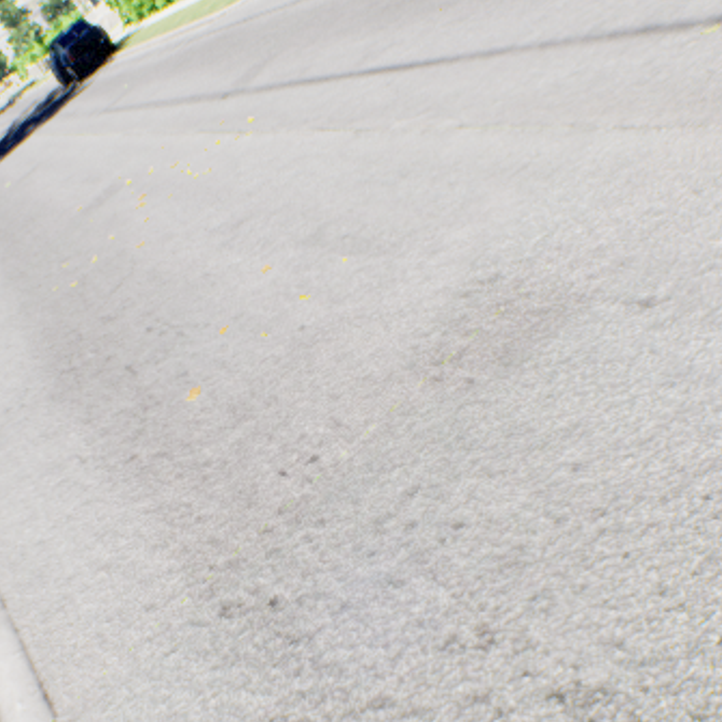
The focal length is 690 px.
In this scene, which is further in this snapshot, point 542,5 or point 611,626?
point 542,5

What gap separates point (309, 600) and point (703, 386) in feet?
5.09

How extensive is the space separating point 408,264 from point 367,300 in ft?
1.04

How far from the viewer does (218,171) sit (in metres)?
7.58

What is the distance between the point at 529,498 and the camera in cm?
243

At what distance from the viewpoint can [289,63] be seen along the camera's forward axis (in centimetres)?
957

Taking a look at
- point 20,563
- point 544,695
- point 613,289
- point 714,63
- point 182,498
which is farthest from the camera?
point 714,63

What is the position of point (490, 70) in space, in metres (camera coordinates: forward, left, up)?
(5.66, -0.91, 2.11)

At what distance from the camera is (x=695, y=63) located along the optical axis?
4.20m

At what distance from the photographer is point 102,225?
8.59m

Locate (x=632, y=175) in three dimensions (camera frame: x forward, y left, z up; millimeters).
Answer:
(3673, -1269, 852)

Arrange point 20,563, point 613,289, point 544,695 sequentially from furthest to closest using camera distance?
point 20,563 → point 613,289 → point 544,695

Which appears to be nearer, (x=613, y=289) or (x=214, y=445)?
(x=613, y=289)

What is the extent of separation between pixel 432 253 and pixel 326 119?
341 centimetres

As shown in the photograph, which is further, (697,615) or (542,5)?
(542,5)

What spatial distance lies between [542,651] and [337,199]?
3942 millimetres

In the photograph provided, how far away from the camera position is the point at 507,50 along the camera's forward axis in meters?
5.78

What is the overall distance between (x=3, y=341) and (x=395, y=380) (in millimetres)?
5535

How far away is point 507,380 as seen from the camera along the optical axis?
2962 millimetres

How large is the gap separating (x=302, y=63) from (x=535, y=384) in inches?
294

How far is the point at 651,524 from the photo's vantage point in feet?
7.06

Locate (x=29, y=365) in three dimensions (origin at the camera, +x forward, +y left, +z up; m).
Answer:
(6.12, 3.10, -0.05)

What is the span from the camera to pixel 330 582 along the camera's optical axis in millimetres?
2529
